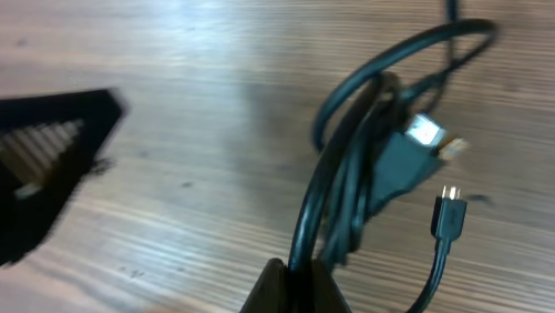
From the camera, how far is point (435,2)?
Approximately 24.2 centimeters.
Looking at this photo, what's the depth of point (258,258)?
33.2 centimeters or so.
How much distance separates the camera from point (13,278)?
Around 46.1 centimeters.
